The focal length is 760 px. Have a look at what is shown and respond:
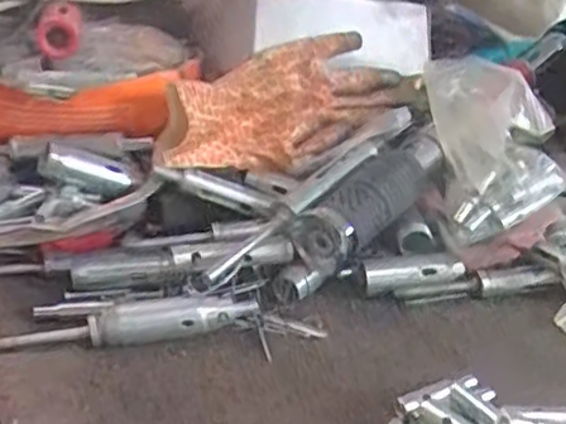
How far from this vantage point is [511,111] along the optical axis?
21.90 inches

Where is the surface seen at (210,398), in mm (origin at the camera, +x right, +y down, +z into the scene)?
(-41, 104, 426)

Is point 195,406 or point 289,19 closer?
point 195,406

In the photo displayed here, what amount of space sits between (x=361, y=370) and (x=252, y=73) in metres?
0.246

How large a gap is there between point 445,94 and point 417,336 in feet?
0.666

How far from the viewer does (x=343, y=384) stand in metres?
0.439

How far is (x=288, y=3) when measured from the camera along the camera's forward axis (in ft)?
1.949

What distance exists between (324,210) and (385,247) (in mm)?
53

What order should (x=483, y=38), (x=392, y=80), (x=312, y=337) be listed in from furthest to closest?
(x=483, y=38) → (x=392, y=80) → (x=312, y=337)

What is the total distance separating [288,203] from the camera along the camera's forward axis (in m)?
0.513

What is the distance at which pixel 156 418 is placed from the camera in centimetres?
40.9

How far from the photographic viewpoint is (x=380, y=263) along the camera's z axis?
1.688ft

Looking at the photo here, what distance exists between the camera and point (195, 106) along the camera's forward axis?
520mm

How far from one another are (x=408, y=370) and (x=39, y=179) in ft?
0.906

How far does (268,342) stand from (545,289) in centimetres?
19.1

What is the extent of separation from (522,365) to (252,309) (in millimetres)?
170

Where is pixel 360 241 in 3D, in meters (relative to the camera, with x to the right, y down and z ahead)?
(0.052, 0.020, 0.508)

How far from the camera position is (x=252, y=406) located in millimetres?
423

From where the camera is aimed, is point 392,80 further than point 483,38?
No

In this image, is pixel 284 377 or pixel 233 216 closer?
pixel 284 377

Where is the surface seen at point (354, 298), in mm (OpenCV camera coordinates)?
(48, 58, 507)

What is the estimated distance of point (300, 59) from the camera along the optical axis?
1.922 ft

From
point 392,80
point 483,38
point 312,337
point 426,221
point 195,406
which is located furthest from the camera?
point 483,38
